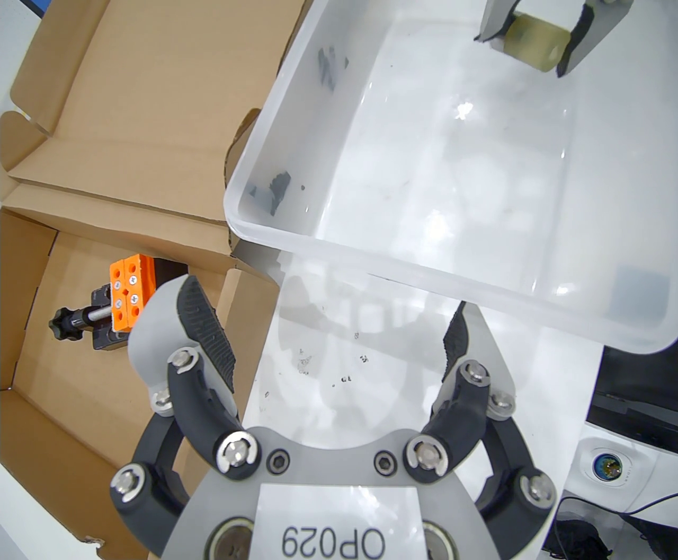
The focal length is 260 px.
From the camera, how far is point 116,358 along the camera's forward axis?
0.24 meters

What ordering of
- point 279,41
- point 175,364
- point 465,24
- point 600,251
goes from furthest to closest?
point 465,24
point 279,41
point 600,251
point 175,364

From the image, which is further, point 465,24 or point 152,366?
point 465,24

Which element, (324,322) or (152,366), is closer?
(152,366)

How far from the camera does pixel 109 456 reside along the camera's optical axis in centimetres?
22.7

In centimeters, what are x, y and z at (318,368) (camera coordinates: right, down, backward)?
(-0.6, 6.6, -19.9)

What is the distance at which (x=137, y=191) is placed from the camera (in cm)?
19.0

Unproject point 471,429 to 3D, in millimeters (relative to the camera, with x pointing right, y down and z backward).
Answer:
(39, 39, -67)

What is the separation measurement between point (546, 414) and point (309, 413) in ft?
0.54

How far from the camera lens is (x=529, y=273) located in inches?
6.97

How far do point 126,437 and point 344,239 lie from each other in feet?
0.89

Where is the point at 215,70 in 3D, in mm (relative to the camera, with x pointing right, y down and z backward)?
(-96, -183, -209)

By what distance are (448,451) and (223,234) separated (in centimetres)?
15.8

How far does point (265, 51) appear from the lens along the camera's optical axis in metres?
0.20

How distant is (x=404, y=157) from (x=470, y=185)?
5.7cm

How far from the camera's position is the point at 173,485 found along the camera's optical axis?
0.221ft

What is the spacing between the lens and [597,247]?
170 millimetres

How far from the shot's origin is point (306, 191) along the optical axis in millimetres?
195

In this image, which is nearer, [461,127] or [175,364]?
[175,364]

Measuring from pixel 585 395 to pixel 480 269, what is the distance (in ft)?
0.35

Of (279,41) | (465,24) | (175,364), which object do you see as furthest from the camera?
(465,24)

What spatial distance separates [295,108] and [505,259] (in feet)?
0.58

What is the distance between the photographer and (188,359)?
81 mm
